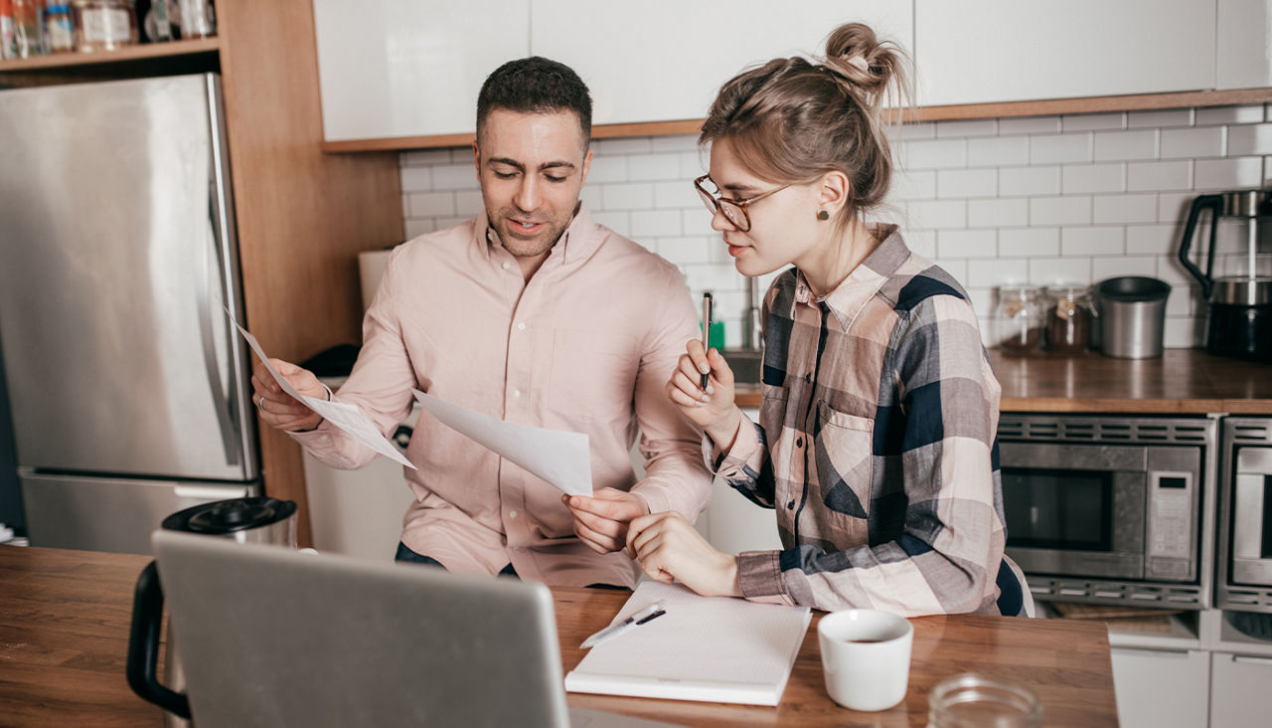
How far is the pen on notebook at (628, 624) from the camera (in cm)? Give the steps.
Opposite edges: (579, 646), (665, 606)
Real size ≈ 11.2 cm
Size in pixels = √((665 − 579)² + (646 − 606)²) = 95 px
Focal length ≈ 960 px
Distance from the camera = focal length × real size / size in pixels = 960 × 11.2 / 95 = 113.2 cm
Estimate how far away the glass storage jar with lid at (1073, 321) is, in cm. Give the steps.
Opposite edges: (1070, 283), (1070, 352)
Real size ≈ 20.0 cm
Size in pixels = 352 − 283 = 69 px
Distance from the camera = focal length × real size / size in pixels = 960 × 20.0 / 69 = 278.3 cm
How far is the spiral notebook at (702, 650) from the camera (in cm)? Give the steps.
Opposite edges: (587, 651), (793, 667)
Real size ≈ 22.9 cm
Size in pixels = √((793 − 587)² + (667 − 651)²) = 207 px
Distance from the camera = focal length × real size / size in pixels = 960 × 22.9 / 207 = 106.2 cm
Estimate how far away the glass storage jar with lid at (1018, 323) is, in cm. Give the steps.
Opposite edges: (1018, 284), (1018, 353)
Real size ≈ 20.9 cm
Size in pixels = 353 − 284 = 69 px
Distance from the camera = focal length × real size / size in pixels = 960 × 20.9 / 69 = 290.8 cm
